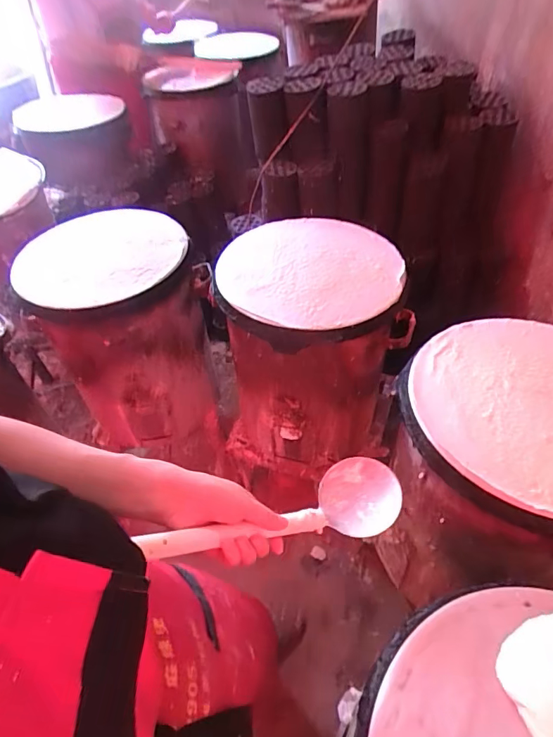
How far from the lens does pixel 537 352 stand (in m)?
0.733

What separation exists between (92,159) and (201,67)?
631mm

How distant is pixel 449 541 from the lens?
715 millimetres

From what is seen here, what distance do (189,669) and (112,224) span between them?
920 millimetres

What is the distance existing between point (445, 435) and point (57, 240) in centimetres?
89.1

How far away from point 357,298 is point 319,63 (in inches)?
32.14

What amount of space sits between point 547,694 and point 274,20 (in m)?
1.984

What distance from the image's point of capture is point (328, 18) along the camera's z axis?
4.513ft

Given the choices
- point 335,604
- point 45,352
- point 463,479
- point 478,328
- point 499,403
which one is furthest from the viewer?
point 45,352

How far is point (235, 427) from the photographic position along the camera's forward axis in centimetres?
122.7

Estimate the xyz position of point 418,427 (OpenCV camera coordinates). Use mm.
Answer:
(209, 86, 657)

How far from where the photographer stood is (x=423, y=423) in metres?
0.657

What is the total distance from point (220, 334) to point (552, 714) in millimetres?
1557

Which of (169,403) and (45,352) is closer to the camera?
(169,403)

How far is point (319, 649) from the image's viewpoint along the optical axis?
1.165 meters

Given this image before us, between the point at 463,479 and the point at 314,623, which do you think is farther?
the point at 314,623

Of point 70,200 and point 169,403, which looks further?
point 70,200

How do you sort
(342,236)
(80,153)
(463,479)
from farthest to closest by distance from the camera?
(80,153) > (342,236) > (463,479)

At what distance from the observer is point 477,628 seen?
480 mm

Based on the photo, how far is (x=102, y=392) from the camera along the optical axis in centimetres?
105.7

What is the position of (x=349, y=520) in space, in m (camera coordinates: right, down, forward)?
(0.086, 0.180, 0.531)

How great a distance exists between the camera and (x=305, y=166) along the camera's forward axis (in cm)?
120.2

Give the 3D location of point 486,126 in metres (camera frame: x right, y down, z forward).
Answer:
(0.548, -0.633, 1.170)
